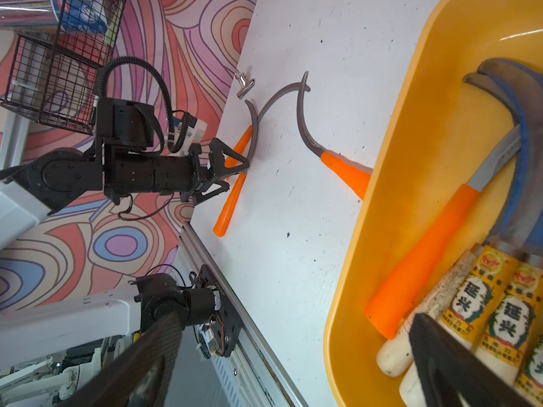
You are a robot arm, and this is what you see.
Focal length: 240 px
> Robot, how far are your fingertips from the yellow storage box near 525,16? I need it in cm.
My estimate: 28.7cm.
